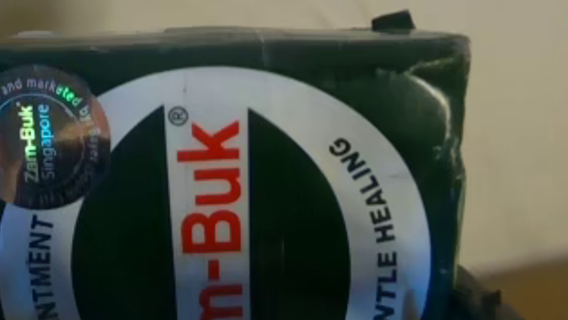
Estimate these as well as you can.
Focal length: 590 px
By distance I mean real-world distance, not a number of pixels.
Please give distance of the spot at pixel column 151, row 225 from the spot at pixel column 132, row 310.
11 mm
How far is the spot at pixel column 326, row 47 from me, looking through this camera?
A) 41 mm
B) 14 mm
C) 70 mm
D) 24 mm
C) 70 mm
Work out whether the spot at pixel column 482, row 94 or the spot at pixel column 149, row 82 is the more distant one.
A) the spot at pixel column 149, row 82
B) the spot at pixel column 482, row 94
B) the spot at pixel column 482, row 94
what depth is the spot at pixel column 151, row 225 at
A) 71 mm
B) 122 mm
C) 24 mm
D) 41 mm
A) 71 mm
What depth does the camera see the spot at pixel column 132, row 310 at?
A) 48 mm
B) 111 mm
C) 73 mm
C) 73 mm
